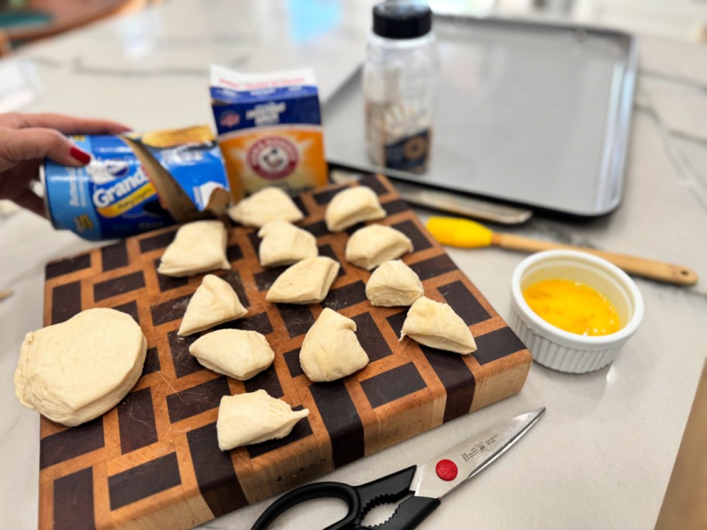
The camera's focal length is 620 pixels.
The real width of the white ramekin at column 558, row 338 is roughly 0.086 metres.
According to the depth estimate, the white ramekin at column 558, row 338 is 0.392 metres from the camera.
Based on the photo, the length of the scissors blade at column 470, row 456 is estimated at 0.090 metres.
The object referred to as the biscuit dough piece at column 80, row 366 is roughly 0.085 metres long.
